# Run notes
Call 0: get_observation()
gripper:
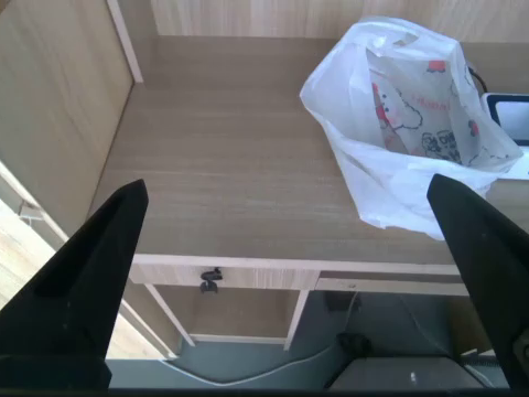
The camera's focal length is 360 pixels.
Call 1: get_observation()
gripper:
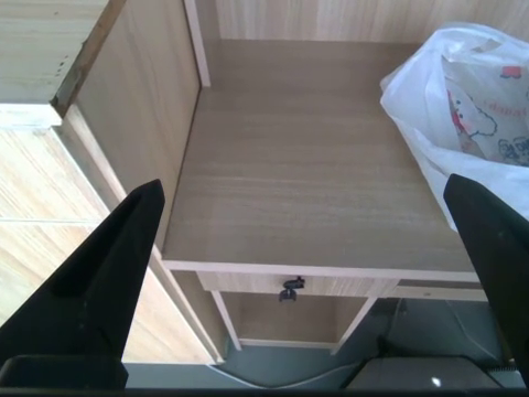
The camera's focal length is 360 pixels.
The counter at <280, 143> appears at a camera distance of 551 millimeters.
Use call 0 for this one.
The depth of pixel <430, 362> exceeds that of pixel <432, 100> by 443 millimeters.
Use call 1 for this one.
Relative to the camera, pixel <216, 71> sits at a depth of 641 millimeters.
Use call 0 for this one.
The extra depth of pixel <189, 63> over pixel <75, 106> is 227 millimeters.
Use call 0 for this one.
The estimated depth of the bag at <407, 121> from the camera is 580 millimeters.
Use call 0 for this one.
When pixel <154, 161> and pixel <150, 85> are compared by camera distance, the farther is pixel <150, 85>.
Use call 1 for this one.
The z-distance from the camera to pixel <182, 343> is 731 millimeters.
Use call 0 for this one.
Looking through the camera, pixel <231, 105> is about 596 millimeters away.
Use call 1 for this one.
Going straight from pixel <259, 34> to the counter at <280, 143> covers 264 millimeters.
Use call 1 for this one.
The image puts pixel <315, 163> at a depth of 528 millimeters.
